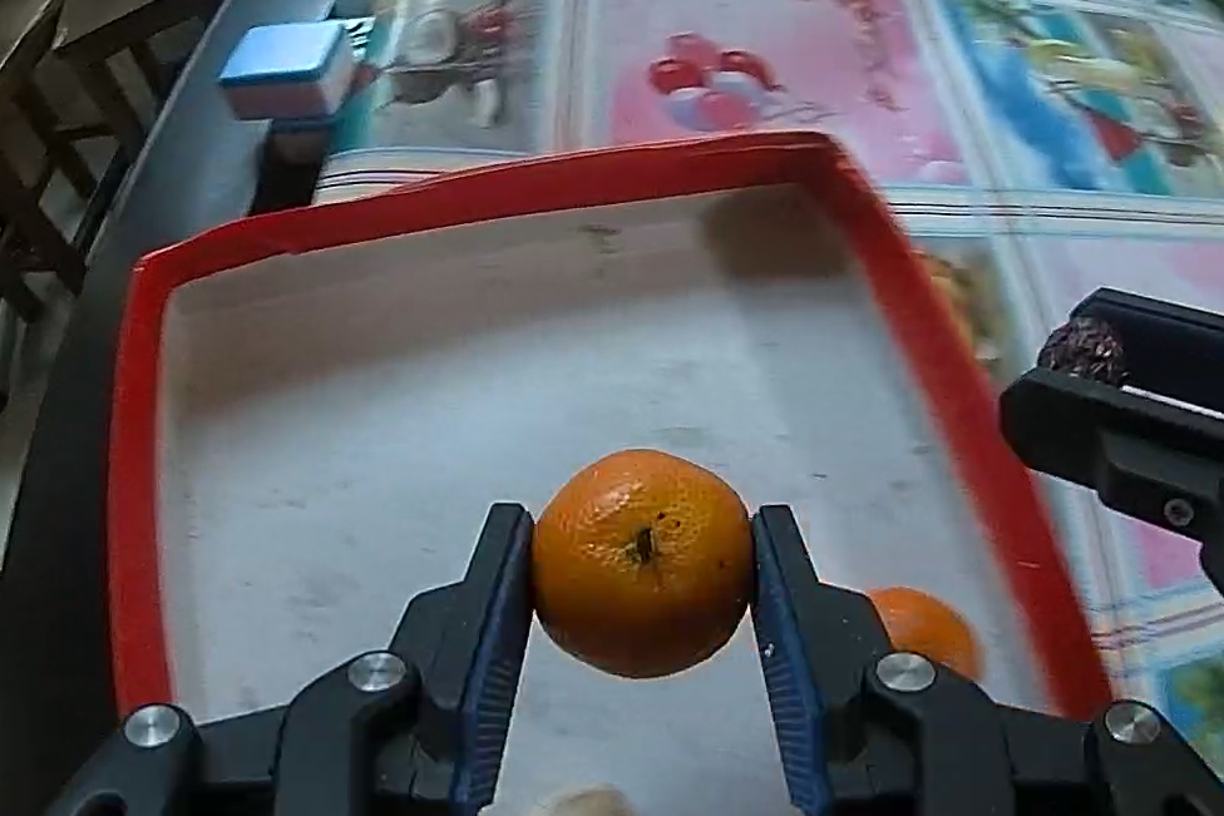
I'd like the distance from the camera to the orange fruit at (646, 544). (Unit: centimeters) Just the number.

10.5

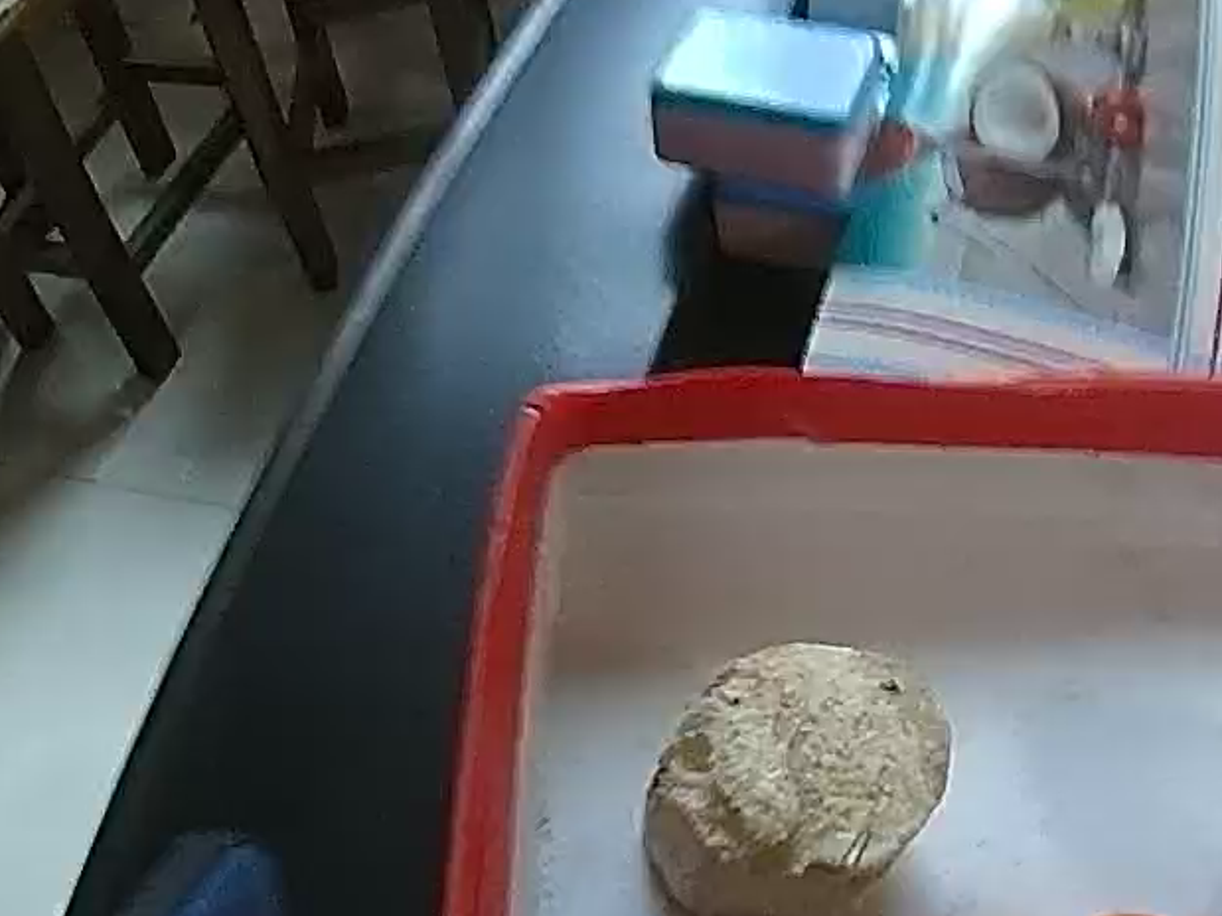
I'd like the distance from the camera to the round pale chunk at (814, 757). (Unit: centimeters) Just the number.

15.5

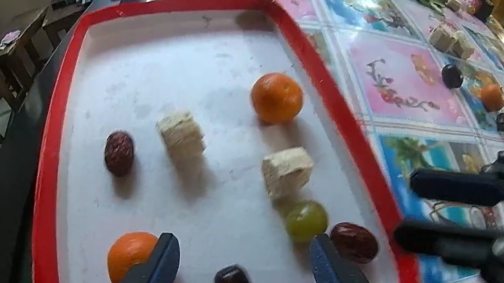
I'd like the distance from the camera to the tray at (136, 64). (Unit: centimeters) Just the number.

22.4

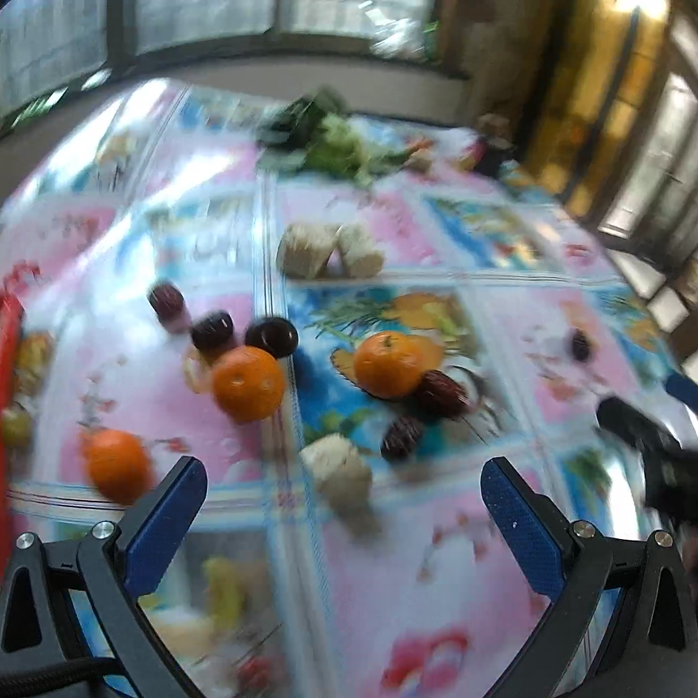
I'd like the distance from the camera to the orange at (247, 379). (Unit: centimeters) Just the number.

14.5

